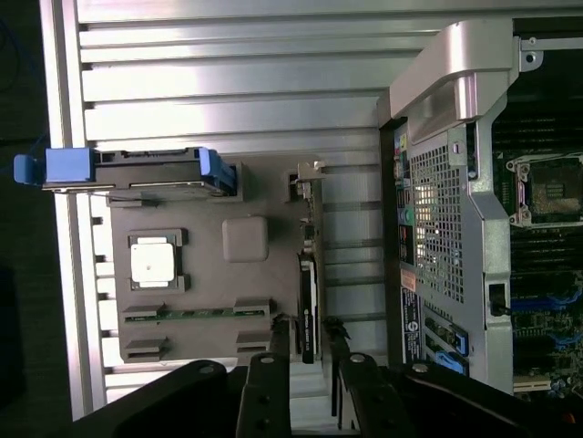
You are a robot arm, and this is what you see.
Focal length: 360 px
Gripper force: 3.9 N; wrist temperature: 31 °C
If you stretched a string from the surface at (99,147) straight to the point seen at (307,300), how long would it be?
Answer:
approx. 268 mm
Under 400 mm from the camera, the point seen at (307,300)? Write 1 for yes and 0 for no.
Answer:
1
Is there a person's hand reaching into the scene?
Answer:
No, there is no human hand in view.
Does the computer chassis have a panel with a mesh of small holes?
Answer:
Yes, it does.
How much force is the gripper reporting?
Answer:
The gripper is reporting a force of 3.9 N.
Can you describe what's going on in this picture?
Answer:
A camera looks down past dark gripper fingers at a ribbed metallic surface. Computer parts sit in a grey holder on the left, including a square silver chip and a dark part with blue ends. On the right is an open metal computer chassis with electronics inside.
